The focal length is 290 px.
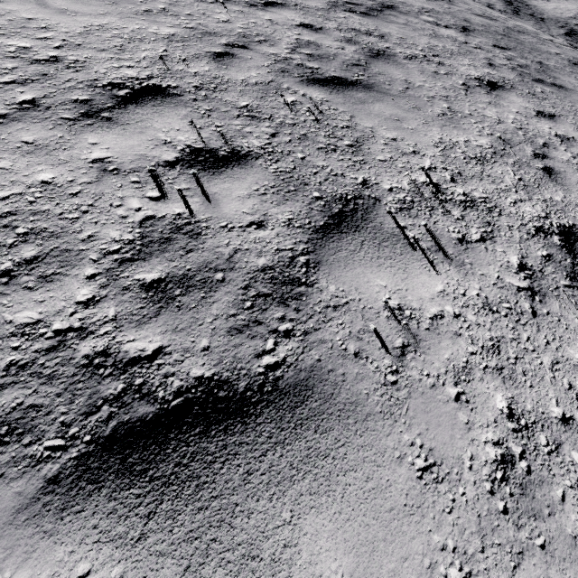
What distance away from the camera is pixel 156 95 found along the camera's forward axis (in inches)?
104

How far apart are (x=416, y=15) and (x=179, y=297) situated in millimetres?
9654

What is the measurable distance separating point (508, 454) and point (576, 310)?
1427mm

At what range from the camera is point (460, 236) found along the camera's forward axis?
7.83 ft

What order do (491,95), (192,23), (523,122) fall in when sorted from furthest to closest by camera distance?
1. (491,95)
2. (523,122)
3. (192,23)

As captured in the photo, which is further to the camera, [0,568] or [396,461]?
[396,461]

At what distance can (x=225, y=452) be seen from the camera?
1.21 meters

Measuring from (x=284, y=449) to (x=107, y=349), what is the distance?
0.93 metres

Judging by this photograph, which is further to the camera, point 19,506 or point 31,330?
point 31,330

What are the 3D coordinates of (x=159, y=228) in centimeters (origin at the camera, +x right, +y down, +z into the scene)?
(-81, -38, 181)

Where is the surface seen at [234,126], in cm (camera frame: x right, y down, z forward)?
(-49, -147, 261)

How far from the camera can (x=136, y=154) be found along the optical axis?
214 centimetres

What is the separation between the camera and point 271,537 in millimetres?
1083

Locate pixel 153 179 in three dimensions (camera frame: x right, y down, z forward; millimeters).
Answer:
(-953, -774, 2039)

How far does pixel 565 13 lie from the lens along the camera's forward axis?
62.4 metres

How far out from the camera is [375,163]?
2.79 metres

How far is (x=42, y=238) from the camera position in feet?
5.26

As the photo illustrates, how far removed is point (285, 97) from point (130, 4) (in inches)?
107

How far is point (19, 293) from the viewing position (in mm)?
1416

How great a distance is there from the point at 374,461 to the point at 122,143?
2.64 meters

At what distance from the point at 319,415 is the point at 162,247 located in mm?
1302

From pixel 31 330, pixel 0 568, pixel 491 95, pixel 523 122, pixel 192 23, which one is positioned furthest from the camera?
pixel 491 95
